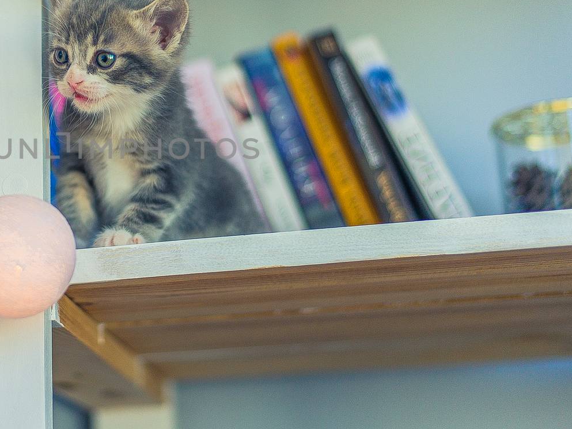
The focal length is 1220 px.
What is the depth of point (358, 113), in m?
1.098
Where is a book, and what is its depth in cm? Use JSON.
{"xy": [325, 131], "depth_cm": 111.5}
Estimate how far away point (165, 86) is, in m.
1.005
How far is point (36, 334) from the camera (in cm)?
87.2
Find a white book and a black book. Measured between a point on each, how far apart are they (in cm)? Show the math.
White book: at (408, 133), depth ≈ 110.0 cm
Black book: at (362, 131), depth ≈ 109.3 cm
Gap across the image ≈ 4.2 cm
Depth gap = 110.0 - 109.3 = 0.7 cm
Total distance = √(gap across the image² + depth gap²) = √(4.2² + 0.7²) = 4.3 cm
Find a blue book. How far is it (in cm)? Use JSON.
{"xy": [291, 140], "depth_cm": 113.3}
